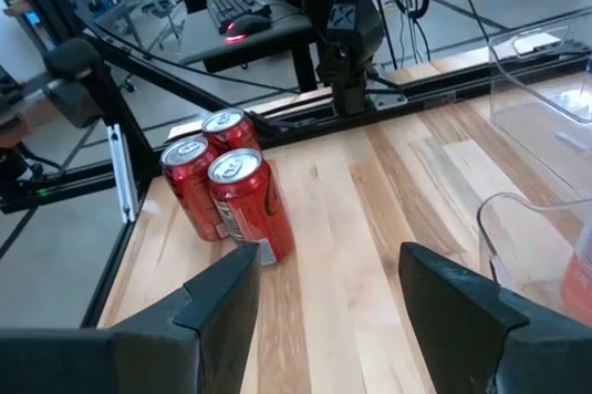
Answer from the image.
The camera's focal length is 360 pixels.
The fingertips would draw even with the cylindrical red can at 243,187 after a forward move of 22.2 centimeters.
The off-center distance of the cylindrical red can at 243,187 from the gripper centerline is 5.9 centimeters left.
